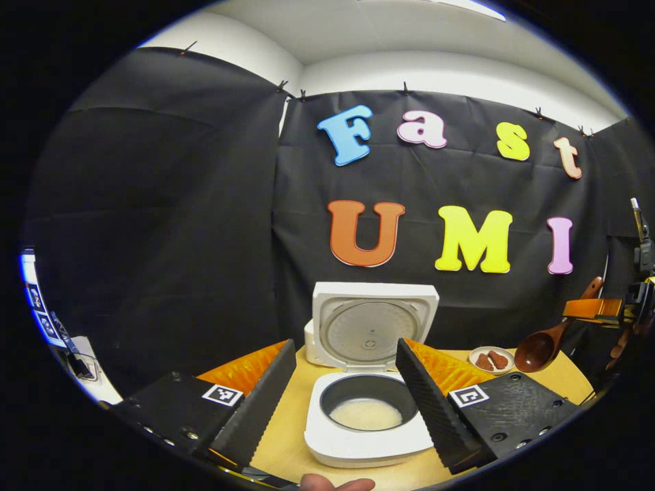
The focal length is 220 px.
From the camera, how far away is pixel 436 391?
67mm

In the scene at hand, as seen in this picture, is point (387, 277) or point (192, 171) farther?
point (387, 277)

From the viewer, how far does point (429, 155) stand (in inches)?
30.97

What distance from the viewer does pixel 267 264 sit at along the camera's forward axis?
0.920 m

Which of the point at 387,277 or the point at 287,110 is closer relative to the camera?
the point at 387,277

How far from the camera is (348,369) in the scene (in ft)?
1.331

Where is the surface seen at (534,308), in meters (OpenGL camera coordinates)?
(0.865, -0.306, -0.567)

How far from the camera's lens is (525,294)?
597mm

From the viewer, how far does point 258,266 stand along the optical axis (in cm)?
87.5

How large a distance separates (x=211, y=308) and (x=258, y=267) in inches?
10.98

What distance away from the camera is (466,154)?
0.732m

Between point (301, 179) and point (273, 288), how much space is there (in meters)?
0.568

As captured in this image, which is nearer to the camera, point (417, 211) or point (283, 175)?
point (417, 211)

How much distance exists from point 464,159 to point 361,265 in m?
0.696

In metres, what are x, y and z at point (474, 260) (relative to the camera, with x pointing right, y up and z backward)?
(0.584, -0.065, -0.725)

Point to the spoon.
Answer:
(543, 346)

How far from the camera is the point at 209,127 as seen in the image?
0.617 meters
